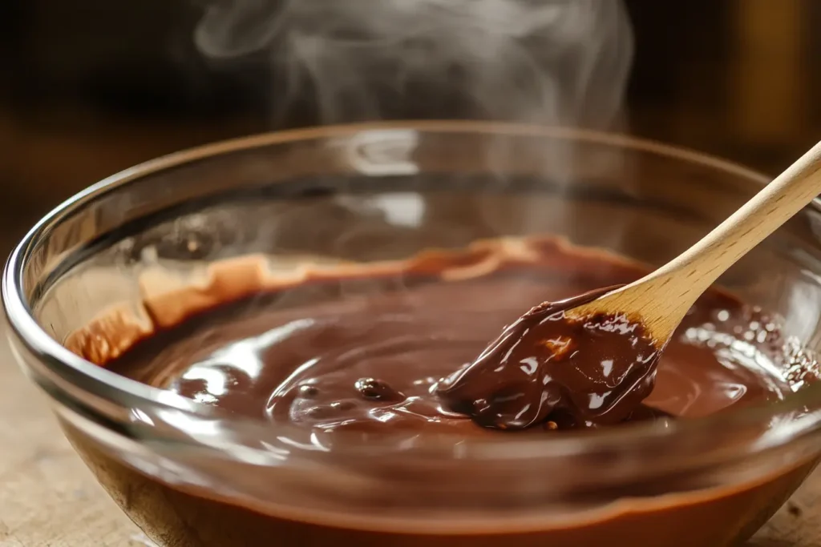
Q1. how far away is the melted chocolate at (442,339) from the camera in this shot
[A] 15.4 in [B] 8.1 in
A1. A

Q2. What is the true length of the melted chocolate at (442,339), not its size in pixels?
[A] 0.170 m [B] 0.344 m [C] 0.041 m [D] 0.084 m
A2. A

